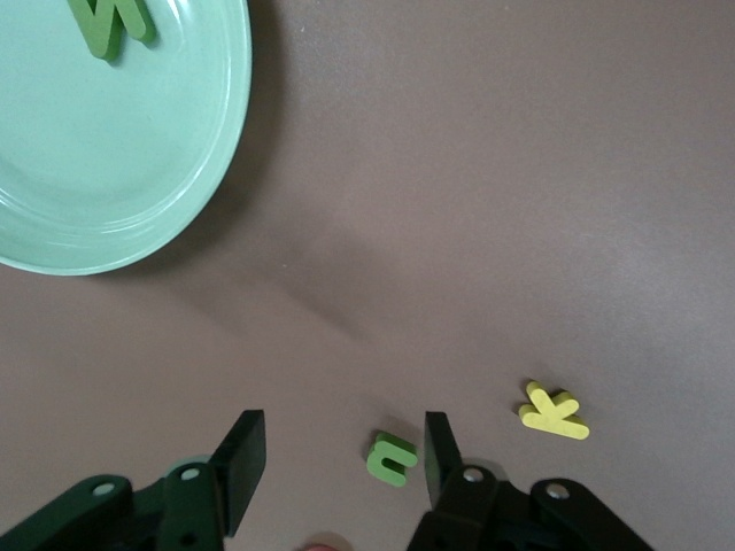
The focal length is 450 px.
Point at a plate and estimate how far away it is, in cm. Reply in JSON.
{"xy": [118, 148], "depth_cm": 21.5}
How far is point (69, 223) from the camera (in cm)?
22.4
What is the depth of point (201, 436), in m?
0.256
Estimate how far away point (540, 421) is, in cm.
22.3
